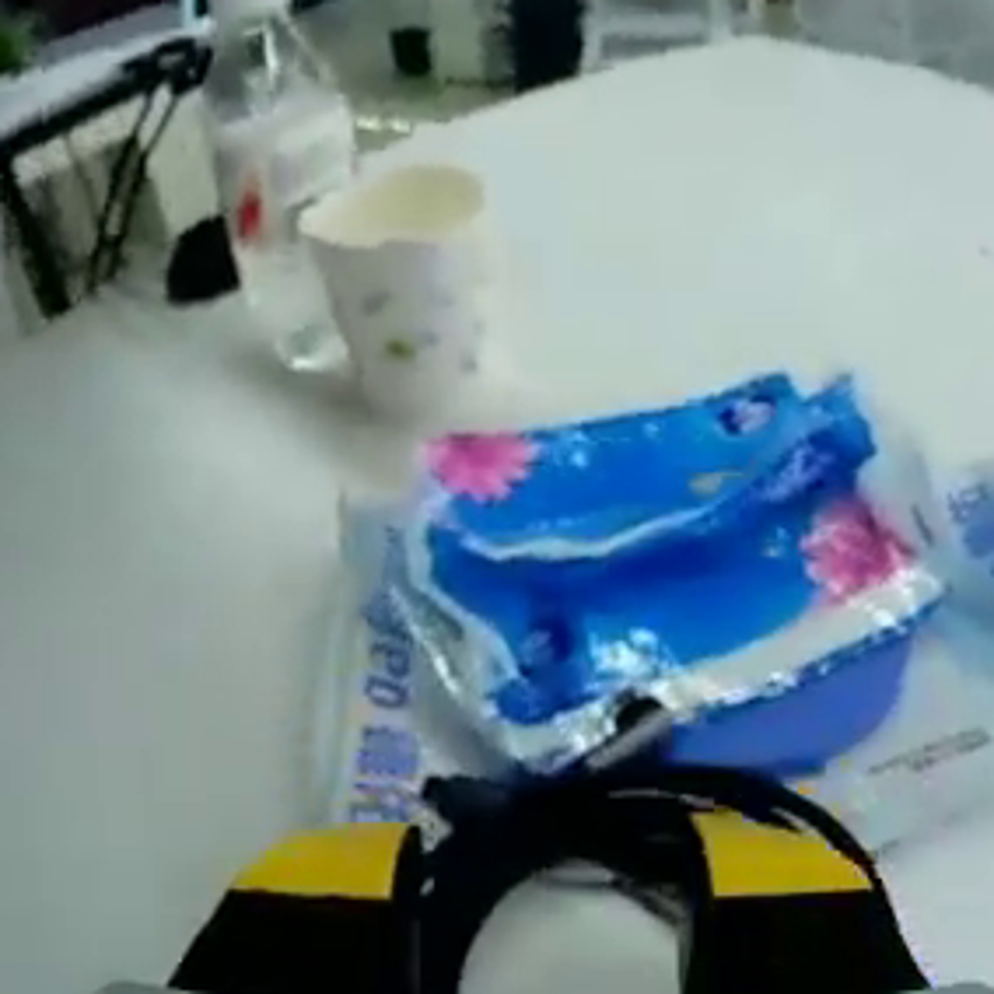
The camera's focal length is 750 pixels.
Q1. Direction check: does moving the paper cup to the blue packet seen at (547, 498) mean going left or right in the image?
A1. right

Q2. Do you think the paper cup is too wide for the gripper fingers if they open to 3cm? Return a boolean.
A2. true

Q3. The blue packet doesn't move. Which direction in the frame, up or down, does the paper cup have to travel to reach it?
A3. down

